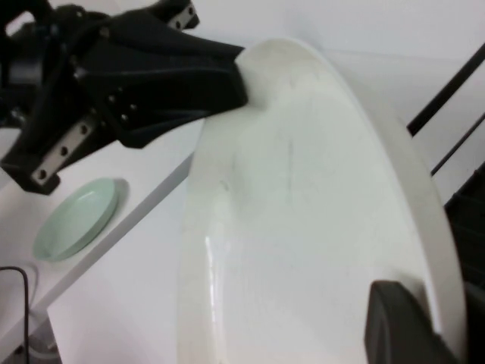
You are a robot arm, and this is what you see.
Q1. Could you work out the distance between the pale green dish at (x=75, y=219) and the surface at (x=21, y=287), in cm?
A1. 12.9 cm.

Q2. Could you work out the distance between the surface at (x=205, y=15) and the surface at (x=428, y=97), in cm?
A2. 50.1 cm.

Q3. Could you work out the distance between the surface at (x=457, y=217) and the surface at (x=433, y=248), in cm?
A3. 33.3 cm.

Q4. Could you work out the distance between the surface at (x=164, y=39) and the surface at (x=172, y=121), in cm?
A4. 3.7 cm.

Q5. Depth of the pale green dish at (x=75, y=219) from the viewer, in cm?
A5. 76.0 cm.

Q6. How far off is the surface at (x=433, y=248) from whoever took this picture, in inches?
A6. 3.8 in.

